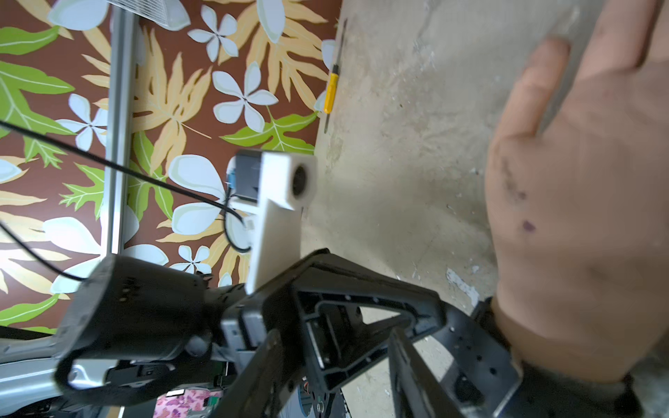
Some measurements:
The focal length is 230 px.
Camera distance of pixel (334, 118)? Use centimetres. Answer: The estimated depth of pixel (334, 118) from the camera is 48.7 cm.
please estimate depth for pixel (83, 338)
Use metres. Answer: In camera coordinates, pixel (83, 338) has a depth of 0.125 m.
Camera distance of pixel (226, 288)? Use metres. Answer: Along the camera's viewing axis, pixel (226, 288) is 0.201 m out.
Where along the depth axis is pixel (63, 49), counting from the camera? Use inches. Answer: From where the picture was taken, pixel (63, 49) is about 17.3 in away.
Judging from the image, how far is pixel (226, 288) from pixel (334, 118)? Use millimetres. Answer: As the crow flies, pixel (226, 288) to pixel (334, 118) is 384 mm.
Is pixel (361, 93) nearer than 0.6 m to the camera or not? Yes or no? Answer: yes
